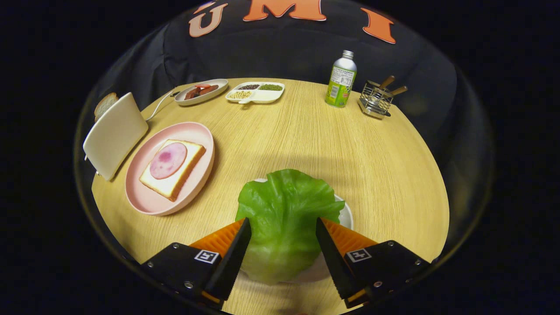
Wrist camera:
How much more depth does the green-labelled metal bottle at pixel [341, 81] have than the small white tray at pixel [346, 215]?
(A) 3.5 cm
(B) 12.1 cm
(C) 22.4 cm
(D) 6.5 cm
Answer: (B) 12.1 cm
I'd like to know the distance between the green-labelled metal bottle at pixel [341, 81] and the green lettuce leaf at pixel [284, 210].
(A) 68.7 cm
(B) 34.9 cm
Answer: (B) 34.9 cm
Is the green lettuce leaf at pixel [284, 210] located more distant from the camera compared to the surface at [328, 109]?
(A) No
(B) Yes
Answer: (A) No
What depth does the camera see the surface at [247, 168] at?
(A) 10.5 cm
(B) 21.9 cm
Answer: (B) 21.9 cm
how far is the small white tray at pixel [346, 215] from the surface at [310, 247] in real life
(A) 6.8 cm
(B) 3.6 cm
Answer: (A) 6.8 cm
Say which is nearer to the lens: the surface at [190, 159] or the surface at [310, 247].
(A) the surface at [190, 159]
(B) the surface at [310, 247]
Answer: (B) the surface at [310, 247]
